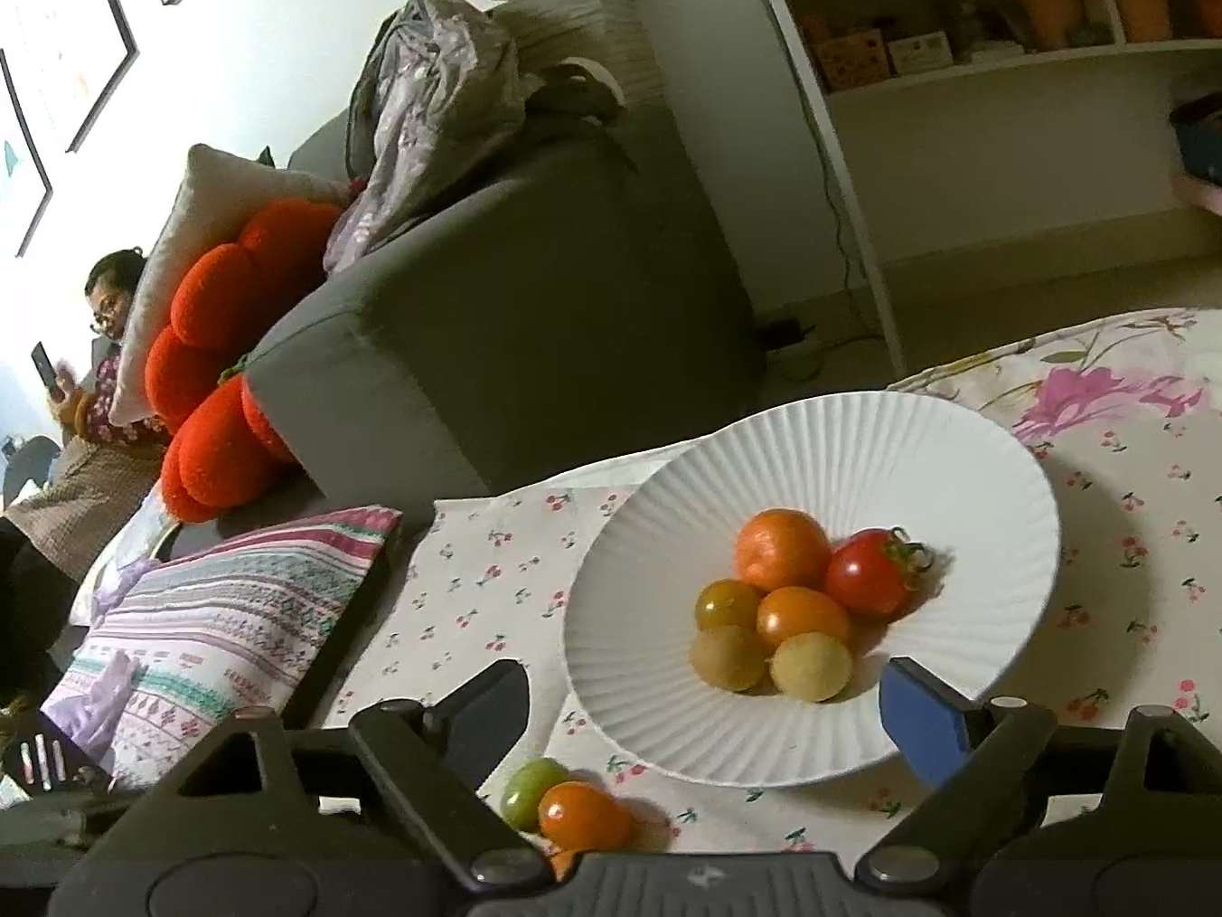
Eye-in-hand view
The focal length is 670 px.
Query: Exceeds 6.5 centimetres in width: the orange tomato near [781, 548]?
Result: No.
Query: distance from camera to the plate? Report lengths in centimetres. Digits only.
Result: 29.6
